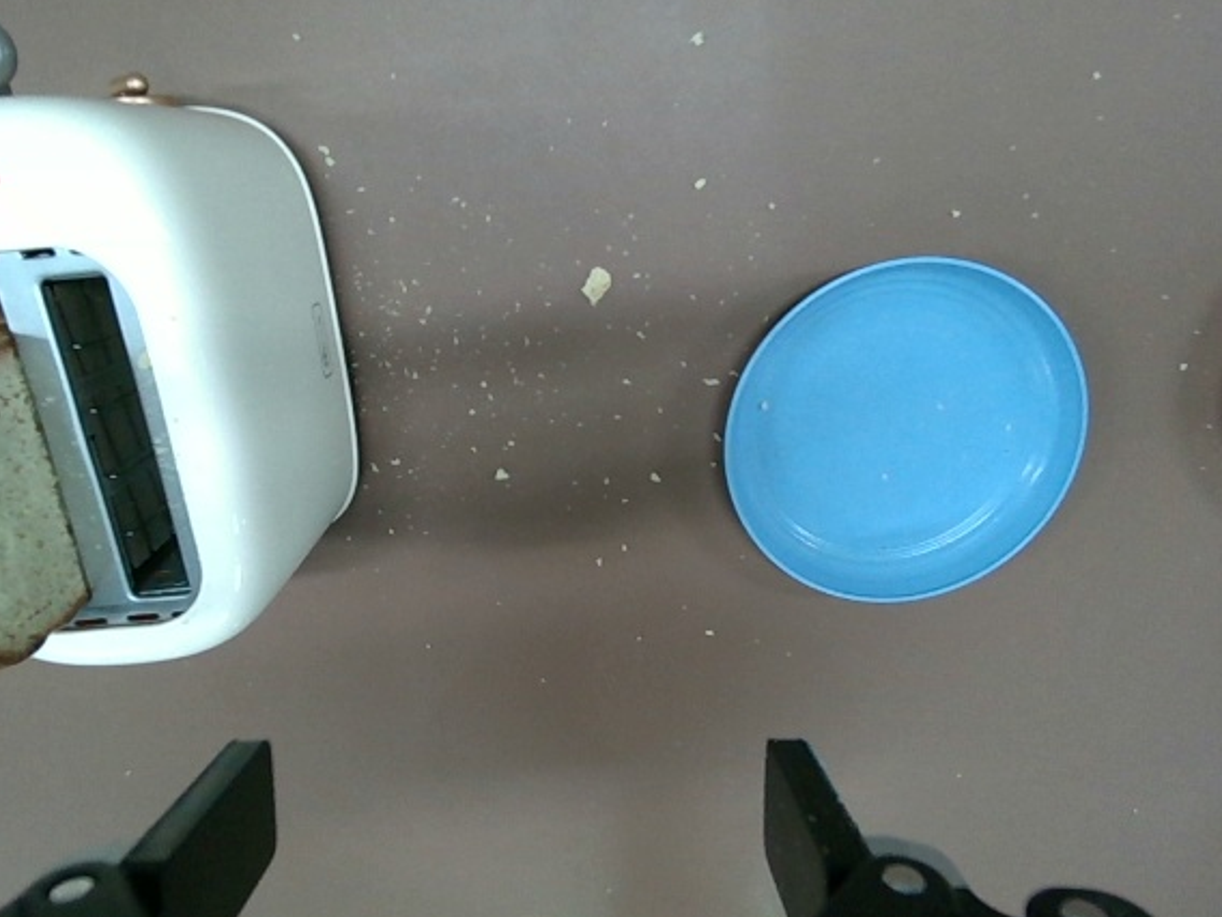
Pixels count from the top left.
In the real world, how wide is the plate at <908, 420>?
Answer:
19.8 cm
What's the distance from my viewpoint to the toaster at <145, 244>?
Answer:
29.0 cm
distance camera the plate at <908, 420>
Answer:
47.0 cm
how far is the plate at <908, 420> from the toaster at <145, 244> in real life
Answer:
38.9 cm
